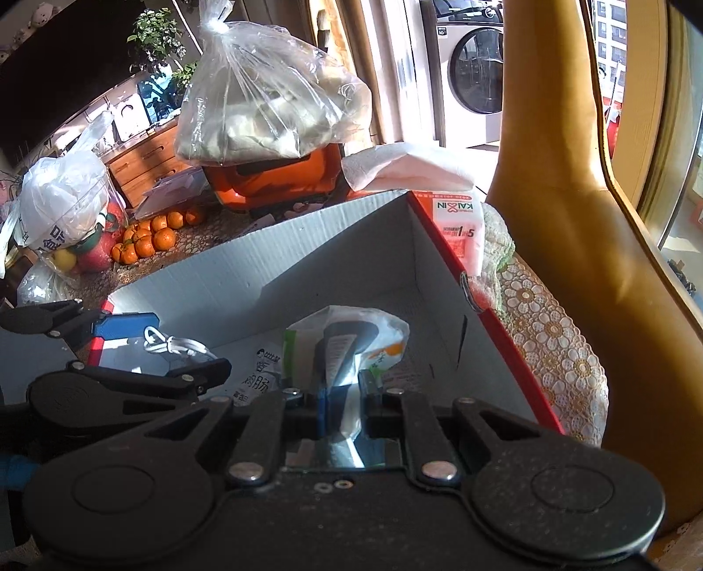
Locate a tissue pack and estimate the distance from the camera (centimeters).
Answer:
(413, 172), 26.8 centimeters

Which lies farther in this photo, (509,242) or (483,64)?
(483,64)

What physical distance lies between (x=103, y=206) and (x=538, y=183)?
27.18 inches

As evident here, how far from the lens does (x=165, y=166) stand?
136.5cm

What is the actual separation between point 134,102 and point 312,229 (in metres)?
1.90

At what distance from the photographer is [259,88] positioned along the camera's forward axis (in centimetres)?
29.3

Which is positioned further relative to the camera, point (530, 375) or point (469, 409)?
point (530, 375)

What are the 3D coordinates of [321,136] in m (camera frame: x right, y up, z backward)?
(-0.024, 0.170, -0.311)

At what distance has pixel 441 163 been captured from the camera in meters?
0.26

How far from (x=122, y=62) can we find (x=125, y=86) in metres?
0.19

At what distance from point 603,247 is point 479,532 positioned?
0.41 metres

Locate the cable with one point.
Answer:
[175,345]

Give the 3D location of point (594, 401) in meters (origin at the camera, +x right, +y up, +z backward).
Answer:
(0.203, -0.082, -0.199)

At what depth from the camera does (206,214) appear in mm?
485

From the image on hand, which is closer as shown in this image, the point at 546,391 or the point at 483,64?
the point at 546,391

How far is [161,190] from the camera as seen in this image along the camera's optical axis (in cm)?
50.1

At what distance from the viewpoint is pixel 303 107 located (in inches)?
12.00

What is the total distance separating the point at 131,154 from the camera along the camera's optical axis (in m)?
1.25

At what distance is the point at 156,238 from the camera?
44.4 centimetres
